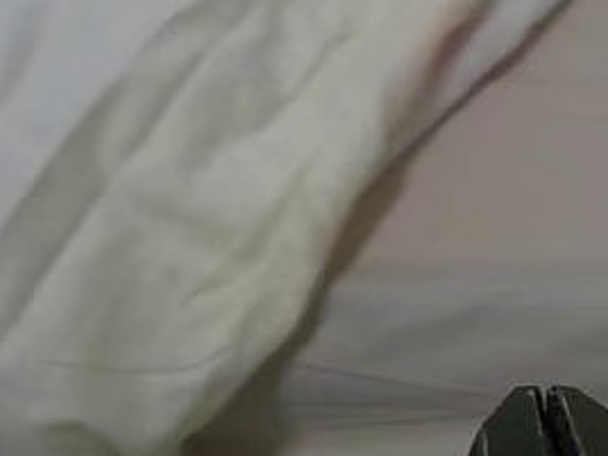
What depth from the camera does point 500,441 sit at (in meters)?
0.09

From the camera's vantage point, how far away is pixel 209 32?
1.260 feet

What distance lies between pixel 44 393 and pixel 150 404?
3.5cm

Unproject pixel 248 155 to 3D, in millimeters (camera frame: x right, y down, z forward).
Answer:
(-20, -27, 365)

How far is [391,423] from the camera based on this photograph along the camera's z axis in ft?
1.34

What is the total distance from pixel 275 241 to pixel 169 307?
45 mm

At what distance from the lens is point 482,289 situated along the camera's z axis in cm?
37.0

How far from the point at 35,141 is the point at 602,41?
249 millimetres

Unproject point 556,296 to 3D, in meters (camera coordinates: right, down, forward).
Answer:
(0.104, 0.028, 0.369)

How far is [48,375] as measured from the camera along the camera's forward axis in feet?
1.08

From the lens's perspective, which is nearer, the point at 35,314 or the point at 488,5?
the point at 35,314

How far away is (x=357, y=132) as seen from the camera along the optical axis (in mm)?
374

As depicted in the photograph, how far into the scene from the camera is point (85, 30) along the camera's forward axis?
0.39m

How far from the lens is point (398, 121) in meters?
0.39

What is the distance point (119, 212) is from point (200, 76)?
0.07m

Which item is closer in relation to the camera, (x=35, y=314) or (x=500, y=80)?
(x=35, y=314)

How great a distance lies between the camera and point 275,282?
13.66 inches

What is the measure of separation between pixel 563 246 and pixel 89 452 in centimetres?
20.3

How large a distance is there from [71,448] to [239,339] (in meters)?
0.07

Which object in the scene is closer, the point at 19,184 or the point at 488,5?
the point at 19,184

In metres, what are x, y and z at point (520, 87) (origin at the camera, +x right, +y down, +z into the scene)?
(0.099, -0.064, 0.419)
